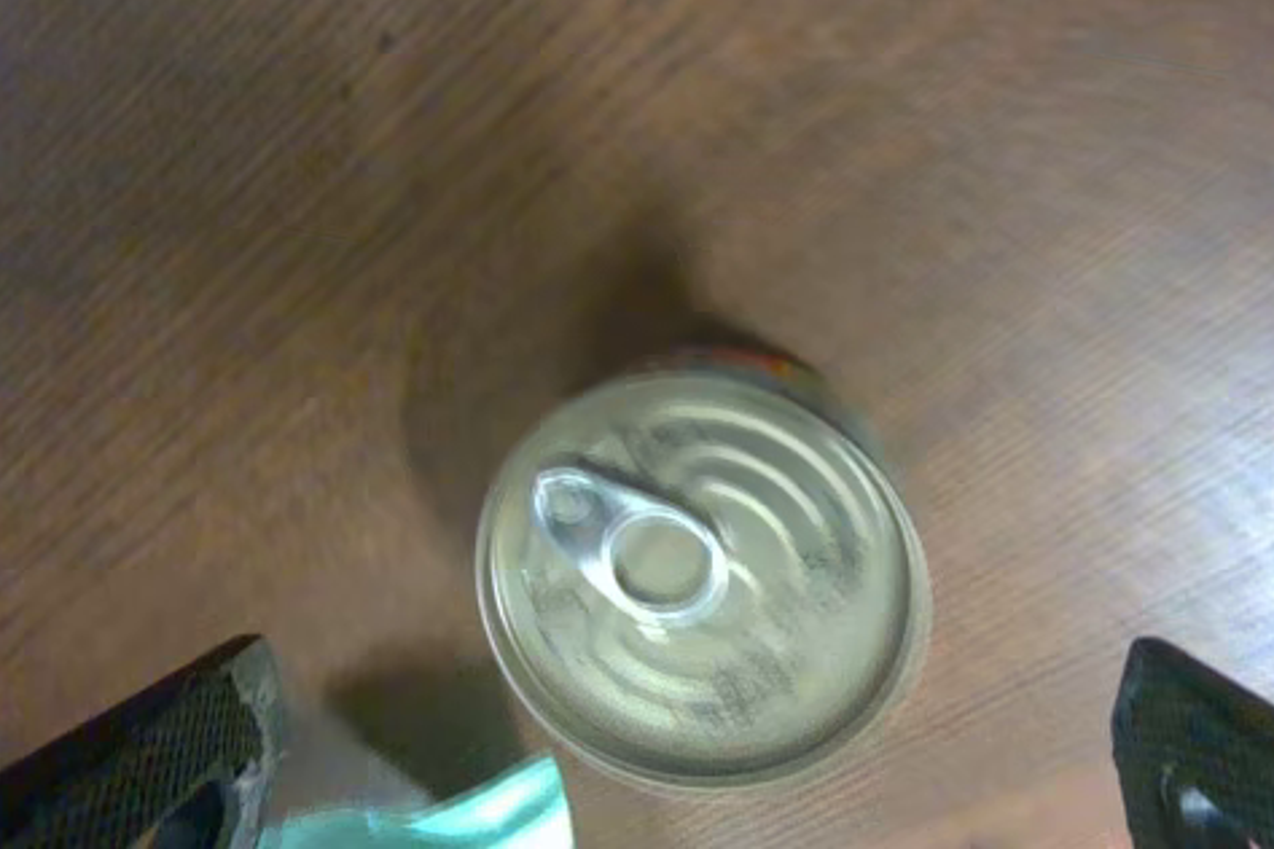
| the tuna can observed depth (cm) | 14.8 |
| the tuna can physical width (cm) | 7.5 |
